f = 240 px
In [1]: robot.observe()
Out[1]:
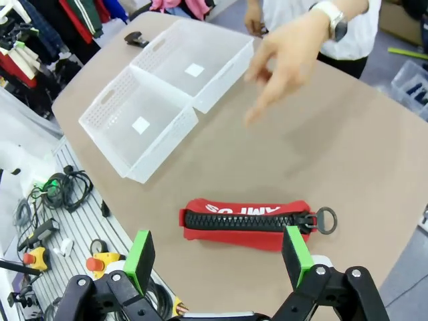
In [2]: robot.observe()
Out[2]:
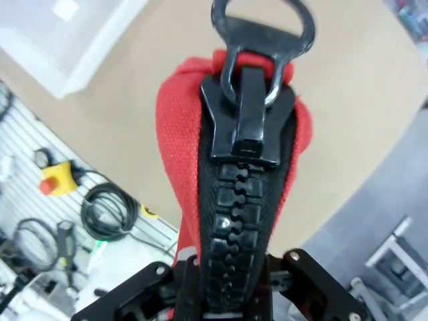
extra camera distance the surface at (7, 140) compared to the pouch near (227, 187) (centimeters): 46
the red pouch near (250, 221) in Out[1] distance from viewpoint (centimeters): 33
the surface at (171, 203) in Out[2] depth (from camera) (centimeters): 43
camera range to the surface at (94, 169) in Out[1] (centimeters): 61
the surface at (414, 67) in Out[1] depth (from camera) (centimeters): 121
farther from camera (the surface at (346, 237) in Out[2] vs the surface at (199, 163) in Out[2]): surface at (346, 237) in Out[2]
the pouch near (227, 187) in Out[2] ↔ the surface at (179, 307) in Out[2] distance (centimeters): 5
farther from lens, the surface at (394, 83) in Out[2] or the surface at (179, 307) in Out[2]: surface at (394, 83) in Out[2]
